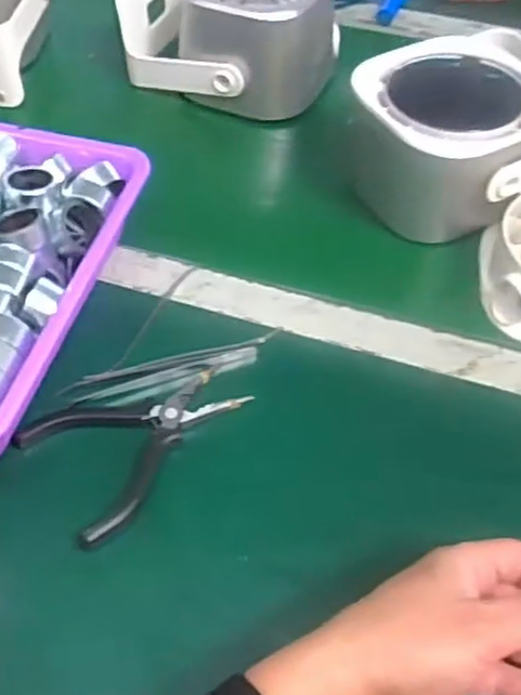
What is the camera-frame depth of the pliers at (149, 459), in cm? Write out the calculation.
Edge pixels: (14, 443), (253, 398)
Physical size across the view ~ 16.2 cm
Size in pixels = sqrt((253 - 14)**2 + (443 - 398)**2) = 243 px
Focal length ~ 750 px
Depth = focal length * physical size / size in pixels = 750 * 16.2 / 243 = 50.0 cm
